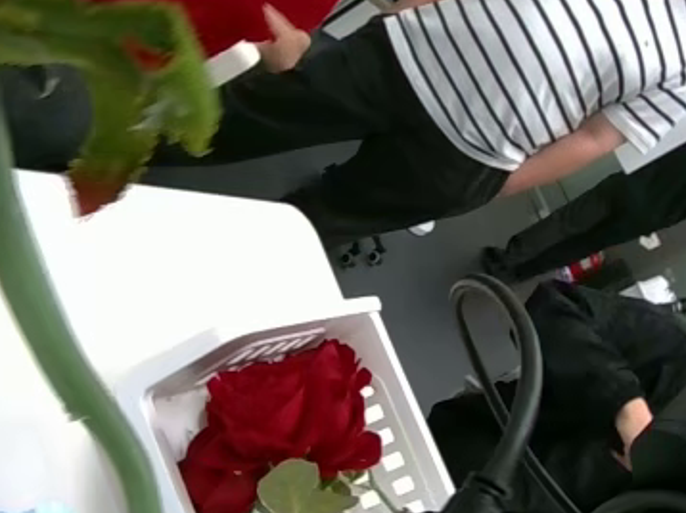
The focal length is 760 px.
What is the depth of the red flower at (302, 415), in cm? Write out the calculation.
Physical size ≈ 16.1 cm
Edge pixels: (184, 477), (368, 382)
Apparent size = √((368 - 184)² + (477 - 382)²) = 207 px
Depth = focal length · physical size / apparent size = 760 · 16.1 / 207 = 59.1 cm
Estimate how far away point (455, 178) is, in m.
1.49
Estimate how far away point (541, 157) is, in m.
1.51
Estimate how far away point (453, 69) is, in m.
1.39
